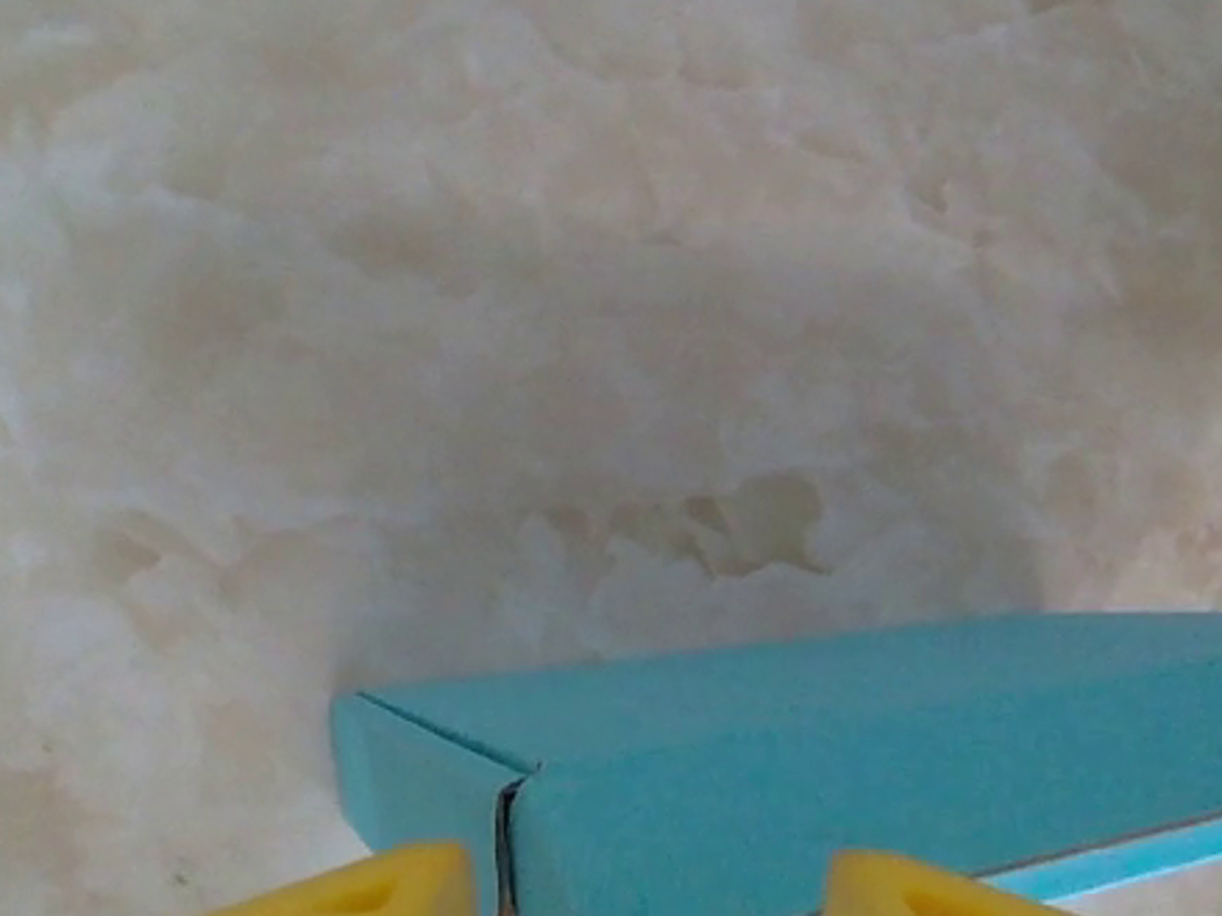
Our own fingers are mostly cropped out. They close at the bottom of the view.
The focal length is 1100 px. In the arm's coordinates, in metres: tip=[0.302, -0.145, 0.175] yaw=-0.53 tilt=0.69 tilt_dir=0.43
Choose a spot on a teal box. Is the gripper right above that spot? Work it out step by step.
Teal box: at (663, 806)
Spot straight below the gripper: (500, 816)
Error right in the image ≈ 0.017 m
Error up in the image ≈ 0.001 m
Image right, in the arm's axes = (cos(yaw), sin(yaw)) = (cos(-0.53), sin(-0.53)) = (0.863, -0.506)
Image up, in the arm's axes = (-sin(yaw), cos(yaw)) = (0.506, 0.863)
Move = error right * image right + error up * image up = 0.017 * (0.863, -0.506) + 0.001 * (0.506, 0.863) = (0.015, -0.008) m
Target = tip + move = (0.302, -0.145) + (0.015, -0.008) = (0.317, -0.153) m
Distance to move = sqrt(0.015^2 + (-0.008)^2) = 0.017 m
Lined up (within 0.02 m)? 0.017 < 0.02, so yes
